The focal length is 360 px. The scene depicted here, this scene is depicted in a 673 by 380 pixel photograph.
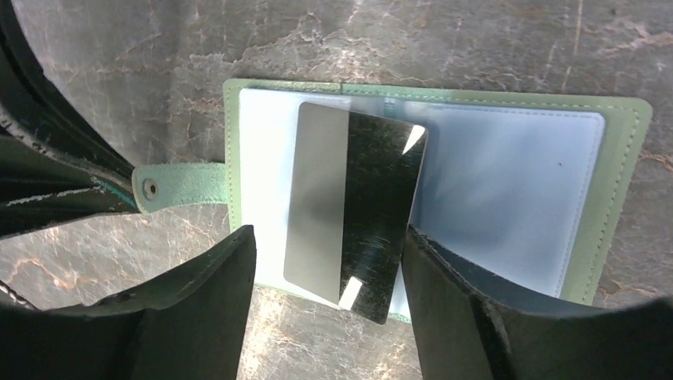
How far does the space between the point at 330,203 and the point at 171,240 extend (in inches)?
4.42

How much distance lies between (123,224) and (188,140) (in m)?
0.084

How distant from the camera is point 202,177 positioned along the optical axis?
0.570ft

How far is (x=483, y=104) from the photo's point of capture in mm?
131

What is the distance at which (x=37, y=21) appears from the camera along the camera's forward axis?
20.6cm

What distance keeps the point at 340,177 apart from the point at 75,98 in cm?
17.6

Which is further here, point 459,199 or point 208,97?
point 208,97

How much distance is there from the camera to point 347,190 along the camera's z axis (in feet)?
0.500

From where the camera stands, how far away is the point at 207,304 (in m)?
0.090

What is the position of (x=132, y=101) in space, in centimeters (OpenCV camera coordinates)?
(-11.2, -4.9, 19.5)

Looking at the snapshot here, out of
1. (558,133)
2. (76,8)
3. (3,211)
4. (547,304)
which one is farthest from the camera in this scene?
(76,8)

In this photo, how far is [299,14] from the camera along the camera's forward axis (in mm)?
148

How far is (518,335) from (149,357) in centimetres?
6.2

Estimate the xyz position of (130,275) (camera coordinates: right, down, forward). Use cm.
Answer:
(-13.7, 5.7, 23.6)

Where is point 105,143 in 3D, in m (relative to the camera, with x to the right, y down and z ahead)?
(-0.105, -0.021, 0.162)

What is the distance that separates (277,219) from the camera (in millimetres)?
175

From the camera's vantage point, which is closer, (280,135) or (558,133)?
(558,133)

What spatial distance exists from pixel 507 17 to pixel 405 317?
12.8cm

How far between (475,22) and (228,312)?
127 mm

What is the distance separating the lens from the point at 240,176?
0.177 m

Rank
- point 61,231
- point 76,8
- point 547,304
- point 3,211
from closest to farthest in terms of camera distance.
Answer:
point 547,304
point 3,211
point 76,8
point 61,231

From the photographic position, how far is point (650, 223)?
0.401 ft

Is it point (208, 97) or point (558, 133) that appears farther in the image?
point (208, 97)
